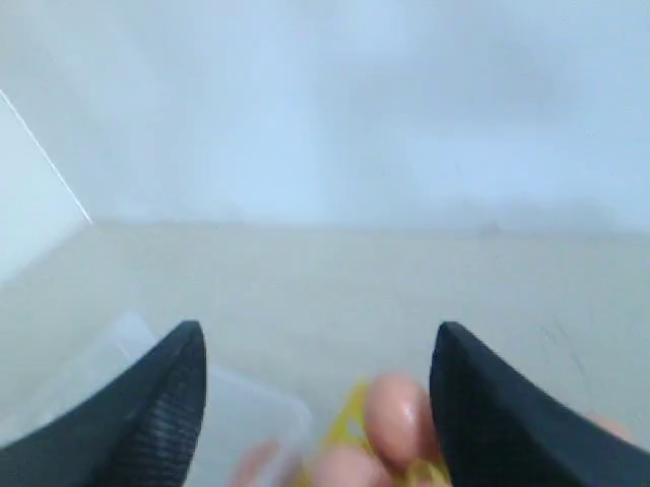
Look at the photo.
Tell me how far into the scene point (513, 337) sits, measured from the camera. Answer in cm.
It's about 32.0 cm away.

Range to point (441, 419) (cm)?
Around 10.8 cm.

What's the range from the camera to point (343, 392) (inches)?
Depth: 13.4 in.

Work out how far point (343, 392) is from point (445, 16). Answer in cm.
Estimated: 27.6 cm.

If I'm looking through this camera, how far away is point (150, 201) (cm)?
77.9 cm or so.

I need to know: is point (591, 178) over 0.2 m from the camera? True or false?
true

